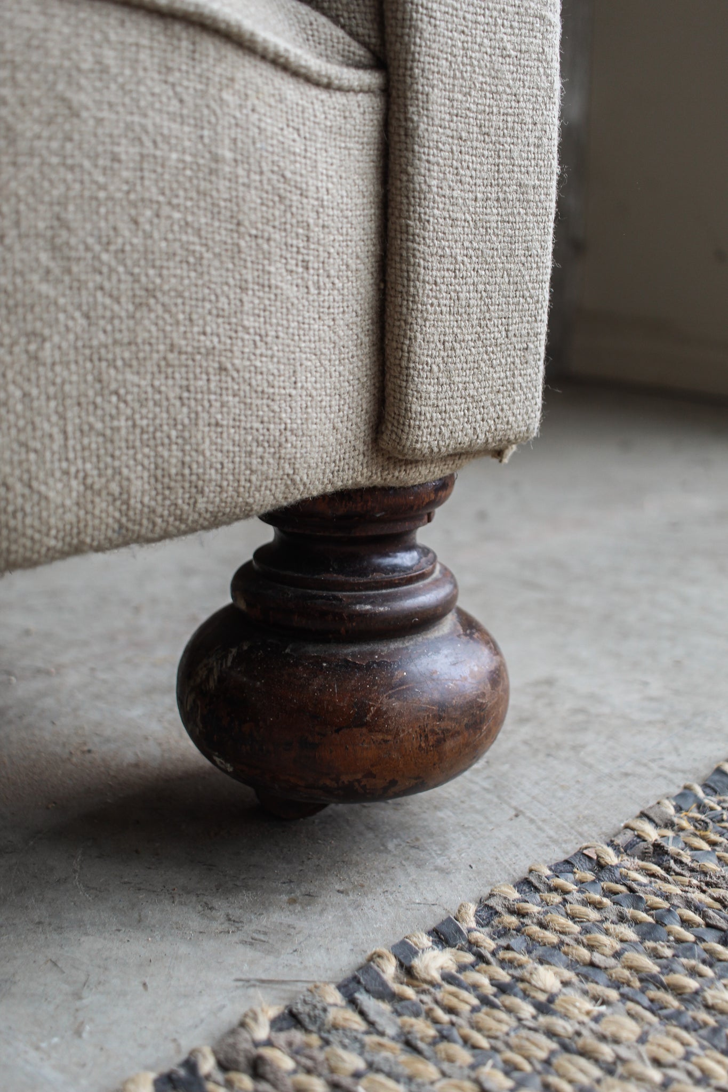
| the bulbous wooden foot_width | 9.8 centimetres. |
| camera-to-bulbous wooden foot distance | 52.2 centimetres. |
